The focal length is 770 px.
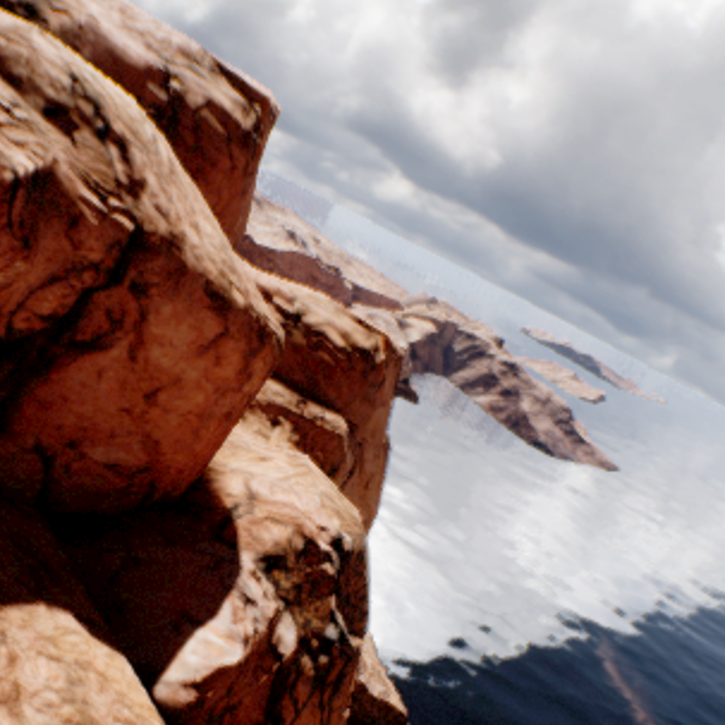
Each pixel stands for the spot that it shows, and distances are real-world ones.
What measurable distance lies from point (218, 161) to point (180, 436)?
11292 mm

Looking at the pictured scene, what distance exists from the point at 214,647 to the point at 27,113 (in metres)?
15.5

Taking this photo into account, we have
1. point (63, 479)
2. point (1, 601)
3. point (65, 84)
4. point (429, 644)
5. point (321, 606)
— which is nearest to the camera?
point (1, 601)

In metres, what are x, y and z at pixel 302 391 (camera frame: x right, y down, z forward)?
(-3.65, 1.86, 45.24)

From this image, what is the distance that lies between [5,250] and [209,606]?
39.6ft

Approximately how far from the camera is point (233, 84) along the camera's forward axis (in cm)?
3289

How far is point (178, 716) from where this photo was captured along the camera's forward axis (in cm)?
1980

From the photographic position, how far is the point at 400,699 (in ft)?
160

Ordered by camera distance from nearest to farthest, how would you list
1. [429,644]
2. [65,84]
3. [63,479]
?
[65,84] < [63,479] < [429,644]

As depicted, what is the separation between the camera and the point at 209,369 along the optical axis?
84.5ft

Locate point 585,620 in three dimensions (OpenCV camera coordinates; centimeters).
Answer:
(2207, 2629, 7805)

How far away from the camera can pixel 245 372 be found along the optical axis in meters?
27.0

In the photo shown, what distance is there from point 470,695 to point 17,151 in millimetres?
48383

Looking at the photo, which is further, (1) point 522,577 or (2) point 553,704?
(1) point 522,577

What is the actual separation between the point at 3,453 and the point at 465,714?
4050 cm

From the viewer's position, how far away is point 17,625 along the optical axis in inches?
621

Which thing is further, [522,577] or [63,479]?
[522,577]

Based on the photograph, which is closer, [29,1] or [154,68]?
[29,1]

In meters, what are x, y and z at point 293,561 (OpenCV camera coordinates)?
(-2.53, 7.25, 27.08)

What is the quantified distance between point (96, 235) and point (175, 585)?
36.3 feet

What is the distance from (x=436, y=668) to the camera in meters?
54.9

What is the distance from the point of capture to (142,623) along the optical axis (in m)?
22.0

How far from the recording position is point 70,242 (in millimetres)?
19826
